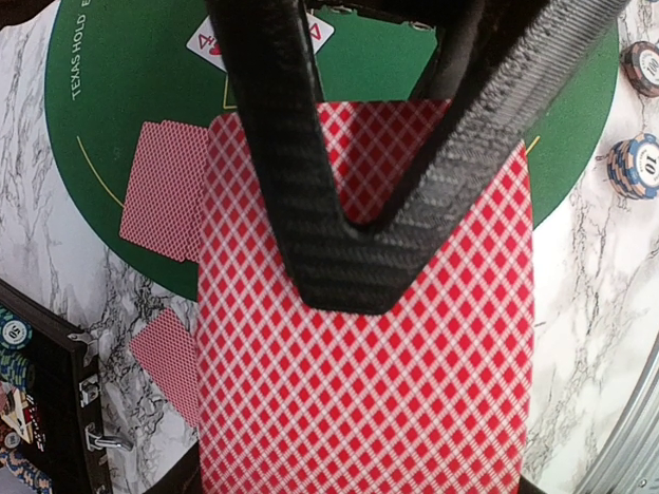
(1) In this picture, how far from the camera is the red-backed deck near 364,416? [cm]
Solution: 5.9 centimetres
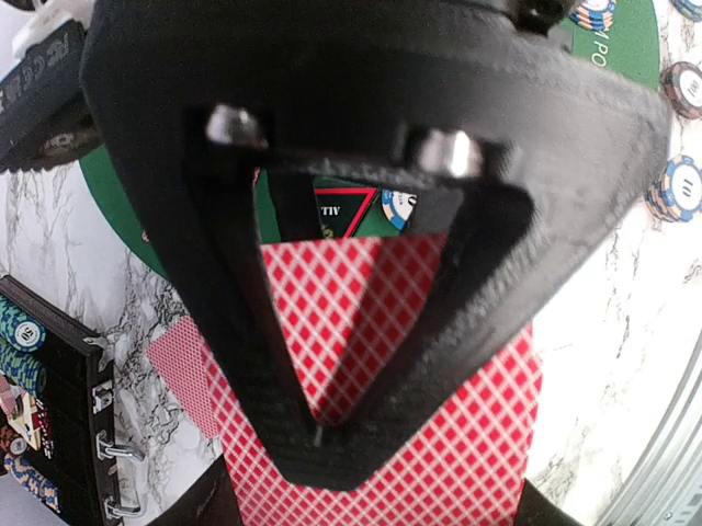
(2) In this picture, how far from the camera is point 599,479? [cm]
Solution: 21.5 centimetres
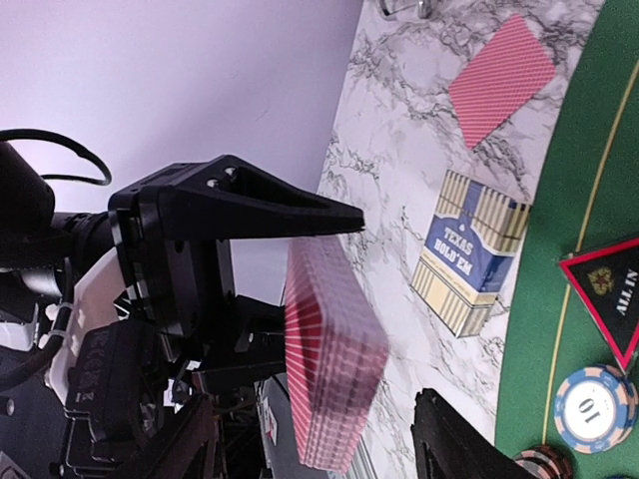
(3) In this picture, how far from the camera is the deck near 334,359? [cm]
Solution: 7.9 centimetres
